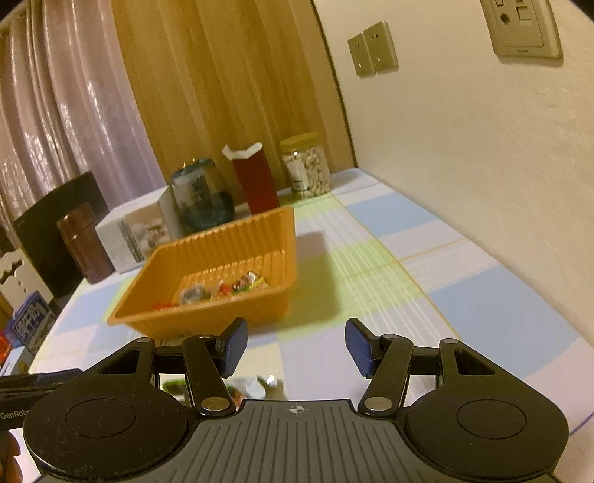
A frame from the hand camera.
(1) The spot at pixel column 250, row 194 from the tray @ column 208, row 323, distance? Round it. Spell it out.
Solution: Thirty-four centimetres.
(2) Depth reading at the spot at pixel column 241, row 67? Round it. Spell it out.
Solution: Fifty-five centimetres.
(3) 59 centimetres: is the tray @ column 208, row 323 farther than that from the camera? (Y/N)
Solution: N.
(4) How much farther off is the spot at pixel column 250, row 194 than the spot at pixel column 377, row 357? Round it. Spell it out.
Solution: Forty-nine centimetres.
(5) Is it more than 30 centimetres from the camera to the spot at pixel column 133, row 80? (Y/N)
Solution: Y.
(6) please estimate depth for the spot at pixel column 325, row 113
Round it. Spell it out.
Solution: Sixty-five centimetres.
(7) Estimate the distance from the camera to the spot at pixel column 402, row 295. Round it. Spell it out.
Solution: Thirty centimetres.
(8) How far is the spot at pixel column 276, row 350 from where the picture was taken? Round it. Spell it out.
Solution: Twenty-nine centimetres.
